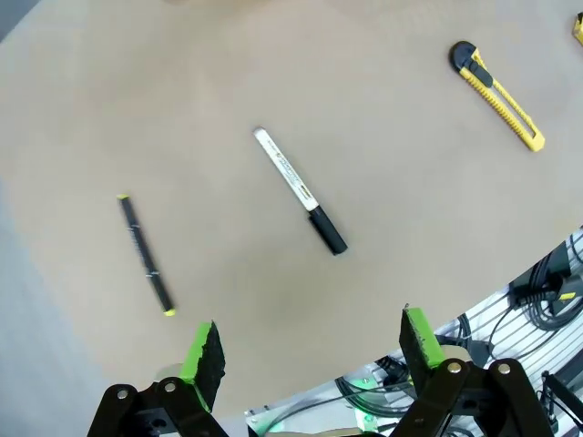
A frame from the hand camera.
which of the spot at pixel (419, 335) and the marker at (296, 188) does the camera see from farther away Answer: The marker at (296, 188) is the farther one.
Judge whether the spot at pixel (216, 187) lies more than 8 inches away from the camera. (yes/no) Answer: yes
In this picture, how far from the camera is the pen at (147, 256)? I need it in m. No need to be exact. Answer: 0.31 metres or so.
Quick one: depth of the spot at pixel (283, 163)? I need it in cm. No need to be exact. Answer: The camera is 30 centimetres from the spot at pixel (283, 163).
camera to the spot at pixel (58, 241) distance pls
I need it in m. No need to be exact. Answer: The depth is 0.32 metres.
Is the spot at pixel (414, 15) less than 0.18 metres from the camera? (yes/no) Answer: no
